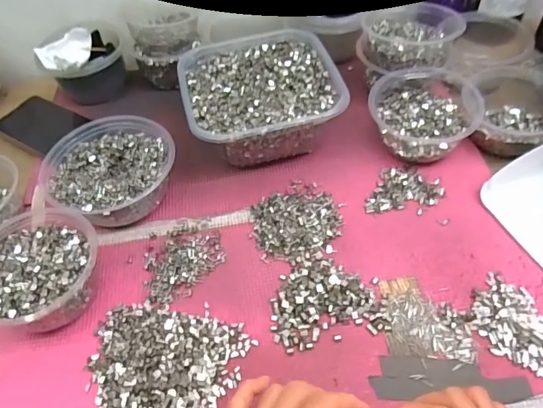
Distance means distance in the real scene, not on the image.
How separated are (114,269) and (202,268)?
3.52 inches

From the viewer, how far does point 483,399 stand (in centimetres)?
32.1

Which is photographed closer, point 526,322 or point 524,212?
point 526,322

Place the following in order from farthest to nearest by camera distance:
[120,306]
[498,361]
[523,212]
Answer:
[523,212], [120,306], [498,361]

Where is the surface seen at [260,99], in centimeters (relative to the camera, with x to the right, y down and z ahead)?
(-1.2, -11.9, 50.7)

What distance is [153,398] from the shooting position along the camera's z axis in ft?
1.180

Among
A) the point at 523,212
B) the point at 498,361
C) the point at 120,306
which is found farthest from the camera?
the point at 523,212

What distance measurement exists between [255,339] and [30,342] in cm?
20.6

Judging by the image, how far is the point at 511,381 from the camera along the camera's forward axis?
0.358 metres

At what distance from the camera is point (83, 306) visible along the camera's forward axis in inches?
15.94

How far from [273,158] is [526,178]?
0.274 meters

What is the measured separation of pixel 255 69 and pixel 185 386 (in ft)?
1.193

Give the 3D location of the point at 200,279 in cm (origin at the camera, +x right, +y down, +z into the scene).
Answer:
(-6.9, 7.3, 43.5)

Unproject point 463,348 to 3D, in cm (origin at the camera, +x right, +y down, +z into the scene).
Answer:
(16.2, 12.1, 37.7)

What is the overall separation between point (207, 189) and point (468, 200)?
282 mm

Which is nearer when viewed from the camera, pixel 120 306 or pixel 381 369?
pixel 381 369

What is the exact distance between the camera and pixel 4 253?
0.406m

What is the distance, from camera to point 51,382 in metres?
0.382

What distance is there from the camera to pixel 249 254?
449 mm

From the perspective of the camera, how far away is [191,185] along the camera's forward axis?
510 mm

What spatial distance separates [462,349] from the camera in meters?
0.377

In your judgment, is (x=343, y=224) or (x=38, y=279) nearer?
(x=38, y=279)
